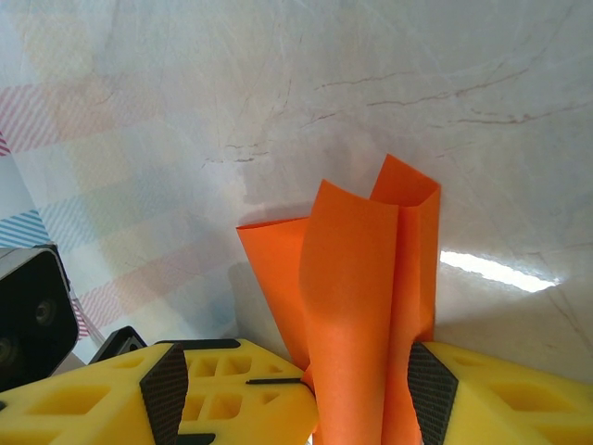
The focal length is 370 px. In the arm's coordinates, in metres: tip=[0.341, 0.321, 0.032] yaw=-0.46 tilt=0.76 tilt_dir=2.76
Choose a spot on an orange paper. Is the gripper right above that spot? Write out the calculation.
Orange paper: at (346, 273)
Spot straight below the gripper: (310, 350)
Offset right in the image: about 0.007 m
Offset up in the image: about 0.028 m
Image right, in the arm's axes = (cos(yaw), sin(yaw)) = (cos(-0.46), sin(-0.46)) = (0.896, -0.444)
Image up, in the arm's axes = (-sin(yaw), cos(yaw)) = (0.444, 0.896)
Move = offset right * image right + offset up * image up = 0.007 * (0.896, -0.444) + 0.028 * (0.444, 0.896) = (0.019, 0.022) m
New position = tip + move = (0.341, 0.321) + (0.019, 0.022) = (0.360, 0.343) m
Distance to move = sqrt(0.019^2 + 0.022^2) = 0.029 m
Lined up (within 0.02 m)? 0.029 >= 0.02, so no
